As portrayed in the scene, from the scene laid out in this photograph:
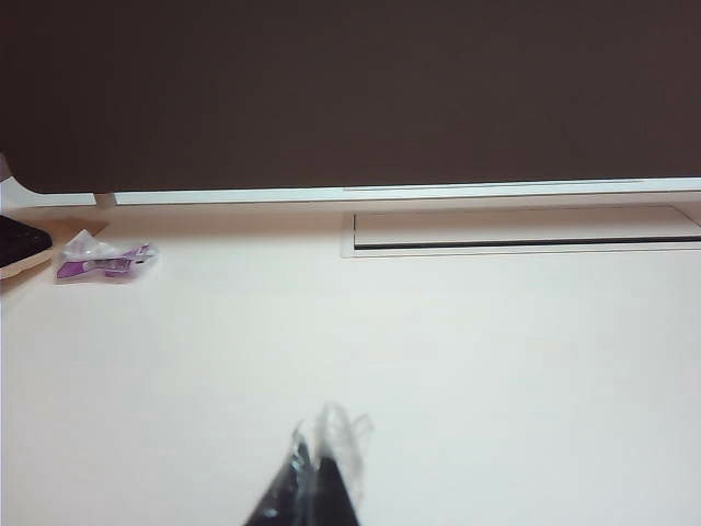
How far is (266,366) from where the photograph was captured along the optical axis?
1.178 feet

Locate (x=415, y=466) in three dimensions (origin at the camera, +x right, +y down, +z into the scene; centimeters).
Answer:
(3.1, 11.3, 28.0)

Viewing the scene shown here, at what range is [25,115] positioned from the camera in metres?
0.54

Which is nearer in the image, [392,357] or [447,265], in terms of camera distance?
[392,357]

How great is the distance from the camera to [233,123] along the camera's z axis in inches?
21.64

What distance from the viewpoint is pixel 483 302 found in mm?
420

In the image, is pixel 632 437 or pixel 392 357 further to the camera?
pixel 392 357

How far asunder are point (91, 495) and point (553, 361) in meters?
0.30

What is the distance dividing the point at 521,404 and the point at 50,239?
49.5 cm

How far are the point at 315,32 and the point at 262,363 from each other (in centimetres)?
33.4

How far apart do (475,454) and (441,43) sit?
399mm

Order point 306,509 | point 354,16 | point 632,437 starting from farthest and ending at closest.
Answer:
point 354,16 > point 632,437 > point 306,509

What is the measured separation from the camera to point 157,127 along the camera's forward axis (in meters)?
0.55

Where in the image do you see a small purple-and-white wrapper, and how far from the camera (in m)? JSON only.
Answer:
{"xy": [103, 259], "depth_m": 0.485}

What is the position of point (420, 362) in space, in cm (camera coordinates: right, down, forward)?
(4.3, 7.0, 35.7)

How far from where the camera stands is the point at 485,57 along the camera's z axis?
1.691ft

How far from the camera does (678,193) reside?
24.20 inches

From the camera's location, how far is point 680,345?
364 mm
